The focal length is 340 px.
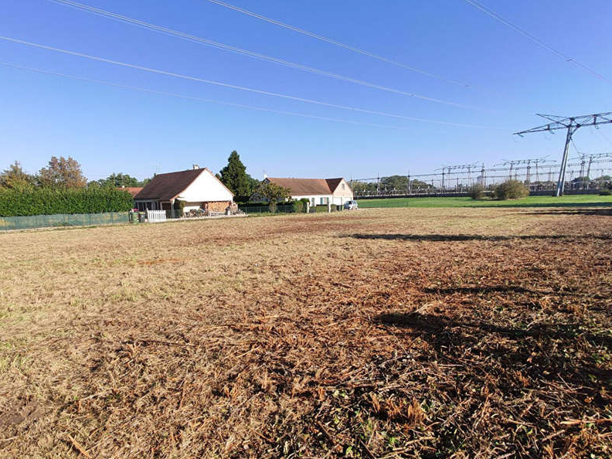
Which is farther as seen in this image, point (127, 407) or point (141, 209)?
point (141, 209)

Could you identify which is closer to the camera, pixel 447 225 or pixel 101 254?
pixel 101 254

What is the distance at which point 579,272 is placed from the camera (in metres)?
7.57

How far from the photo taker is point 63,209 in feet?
123

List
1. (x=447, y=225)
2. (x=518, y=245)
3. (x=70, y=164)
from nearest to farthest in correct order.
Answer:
(x=518, y=245) → (x=447, y=225) → (x=70, y=164)

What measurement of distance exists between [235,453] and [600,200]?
2694 inches

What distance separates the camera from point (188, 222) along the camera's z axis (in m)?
36.6

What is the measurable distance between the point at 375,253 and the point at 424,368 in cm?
824

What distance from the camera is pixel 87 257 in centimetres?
1254

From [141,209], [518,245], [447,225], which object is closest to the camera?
[518,245]

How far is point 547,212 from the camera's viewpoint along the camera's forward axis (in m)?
35.4

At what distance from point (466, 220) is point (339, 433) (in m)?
26.2

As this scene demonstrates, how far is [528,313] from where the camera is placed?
5014 millimetres

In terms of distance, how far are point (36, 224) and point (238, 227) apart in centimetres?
2255

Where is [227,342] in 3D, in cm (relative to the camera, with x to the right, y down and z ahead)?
(-106, 154, 439)

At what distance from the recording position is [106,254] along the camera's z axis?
13.3 meters

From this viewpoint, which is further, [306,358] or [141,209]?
[141,209]

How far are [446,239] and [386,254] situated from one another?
16.4ft

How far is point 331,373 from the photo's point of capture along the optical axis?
351 cm

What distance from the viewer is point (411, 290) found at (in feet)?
21.8

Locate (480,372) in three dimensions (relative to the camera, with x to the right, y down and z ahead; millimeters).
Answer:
(1745, 1454, 3408)

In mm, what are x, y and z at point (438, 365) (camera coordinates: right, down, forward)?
(1411, 1472, 3609)

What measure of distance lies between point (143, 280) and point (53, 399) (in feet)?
17.8
